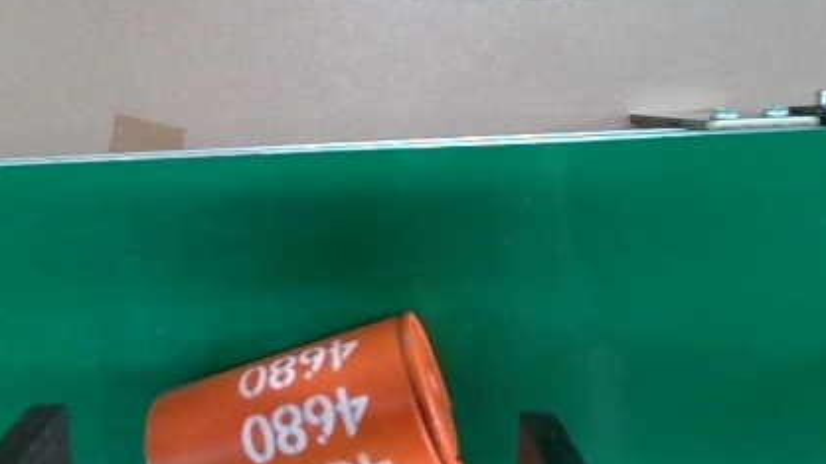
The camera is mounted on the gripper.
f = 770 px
How much approach distance remains between the fingertips and the orange cylinder at (301, 431)? Roughly is fine. Spell it out.
four centimetres
Check whether the end effector's approach axis comes within 3.9 centimetres of the orange cylinder at (301, 431).
yep
